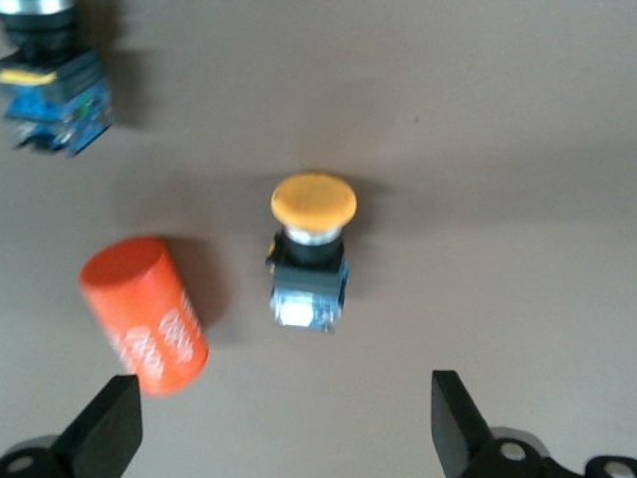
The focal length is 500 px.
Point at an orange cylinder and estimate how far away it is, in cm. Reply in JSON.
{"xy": [133, 289], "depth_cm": 24.9}
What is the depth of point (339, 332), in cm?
29.6
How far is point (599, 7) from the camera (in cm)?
18.5
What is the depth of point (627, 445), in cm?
31.2
